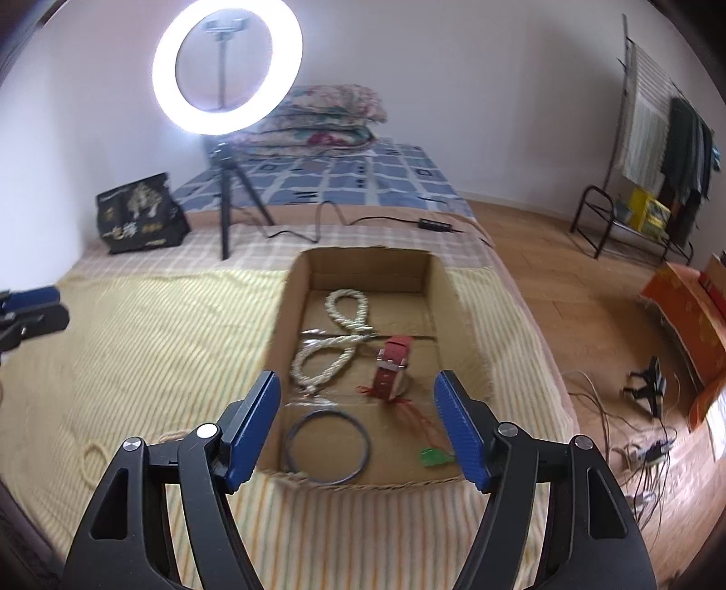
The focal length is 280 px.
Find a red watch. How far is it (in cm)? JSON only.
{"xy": [392, 368], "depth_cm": 21.6}
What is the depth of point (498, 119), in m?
1.223
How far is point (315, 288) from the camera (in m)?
0.360
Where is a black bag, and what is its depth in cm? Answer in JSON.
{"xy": [140, 213], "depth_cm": 42.5}
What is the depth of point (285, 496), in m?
0.182
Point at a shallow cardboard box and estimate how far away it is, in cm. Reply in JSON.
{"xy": [443, 310], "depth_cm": 29.7}
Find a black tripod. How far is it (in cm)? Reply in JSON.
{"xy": [227, 213], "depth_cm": 42.9}
